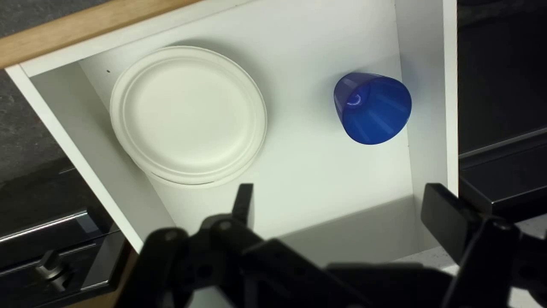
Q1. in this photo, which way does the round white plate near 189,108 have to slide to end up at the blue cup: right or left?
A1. Right

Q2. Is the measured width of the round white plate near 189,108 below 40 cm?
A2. Yes

